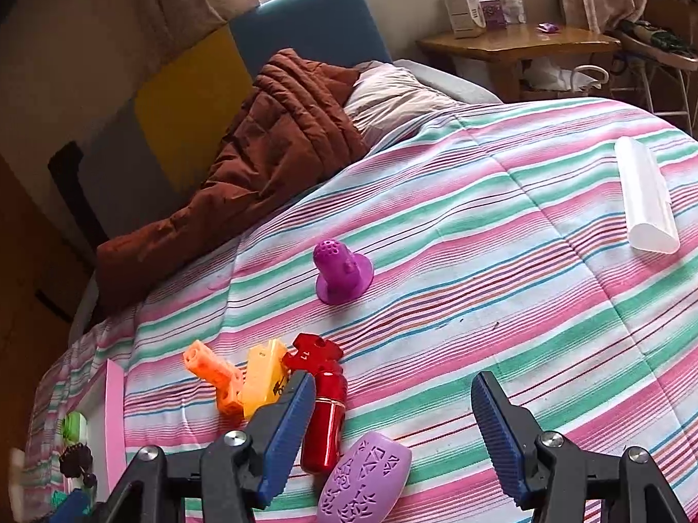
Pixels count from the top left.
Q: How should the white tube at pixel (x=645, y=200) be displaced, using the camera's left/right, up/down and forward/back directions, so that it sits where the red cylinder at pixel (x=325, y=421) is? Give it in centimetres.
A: 25.8cm to the left, 15.9cm down, 1.2cm back
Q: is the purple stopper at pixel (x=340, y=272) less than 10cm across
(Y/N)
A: Y
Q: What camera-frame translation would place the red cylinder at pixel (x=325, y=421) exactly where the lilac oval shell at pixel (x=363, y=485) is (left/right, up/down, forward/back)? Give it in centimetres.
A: 2.7cm to the right, 2.3cm down, 3.7cm back
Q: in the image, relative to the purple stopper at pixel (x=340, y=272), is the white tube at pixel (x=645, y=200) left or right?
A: right
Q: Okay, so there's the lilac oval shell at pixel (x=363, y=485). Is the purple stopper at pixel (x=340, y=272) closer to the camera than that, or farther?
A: farther
